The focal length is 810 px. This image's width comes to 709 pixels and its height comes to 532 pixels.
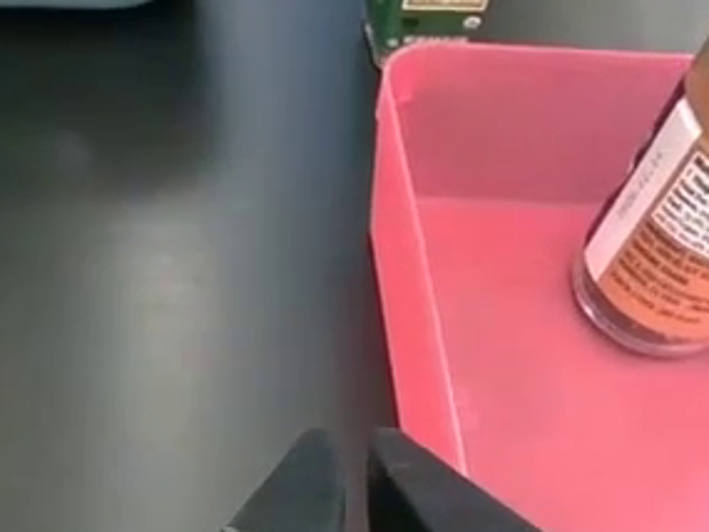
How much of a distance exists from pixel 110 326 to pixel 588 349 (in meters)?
0.165

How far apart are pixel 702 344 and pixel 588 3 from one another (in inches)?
8.30

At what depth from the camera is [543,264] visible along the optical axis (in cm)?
31.0

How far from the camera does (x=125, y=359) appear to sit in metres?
0.257

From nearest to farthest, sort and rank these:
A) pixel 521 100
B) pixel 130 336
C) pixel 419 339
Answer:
1. pixel 419 339
2. pixel 130 336
3. pixel 521 100

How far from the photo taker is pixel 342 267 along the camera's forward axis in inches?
11.61

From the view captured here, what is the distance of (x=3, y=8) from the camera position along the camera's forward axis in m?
0.354

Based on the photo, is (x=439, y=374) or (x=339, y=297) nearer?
(x=439, y=374)

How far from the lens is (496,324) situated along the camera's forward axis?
0.289 m

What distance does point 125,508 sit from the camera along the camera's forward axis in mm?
226

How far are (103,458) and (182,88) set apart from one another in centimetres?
16.9

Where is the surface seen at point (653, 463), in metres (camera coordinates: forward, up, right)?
(0.264, -0.064, 0.096)

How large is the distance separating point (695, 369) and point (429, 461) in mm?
227

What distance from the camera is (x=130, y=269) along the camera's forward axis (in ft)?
0.916

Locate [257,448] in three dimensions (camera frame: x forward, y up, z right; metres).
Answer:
(0.245, -0.057, -0.030)

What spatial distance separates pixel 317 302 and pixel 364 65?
0.132 metres

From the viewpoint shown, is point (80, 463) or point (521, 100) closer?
point (80, 463)

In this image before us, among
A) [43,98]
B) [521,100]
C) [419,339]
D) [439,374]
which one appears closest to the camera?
[439,374]

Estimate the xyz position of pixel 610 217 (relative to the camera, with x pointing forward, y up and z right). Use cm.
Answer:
(27.5, 1.5, 8.4)

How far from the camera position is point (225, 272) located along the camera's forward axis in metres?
0.285

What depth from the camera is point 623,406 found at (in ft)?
0.904

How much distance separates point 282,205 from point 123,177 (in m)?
0.061

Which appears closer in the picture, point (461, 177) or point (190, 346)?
point (190, 346)
